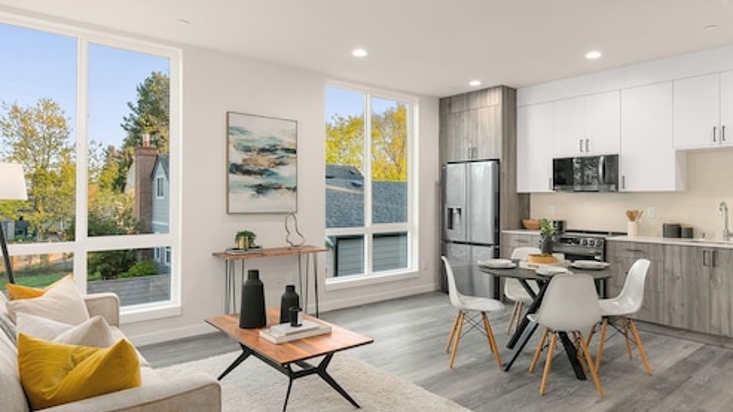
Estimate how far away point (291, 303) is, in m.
2.986
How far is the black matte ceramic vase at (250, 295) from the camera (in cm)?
305.7
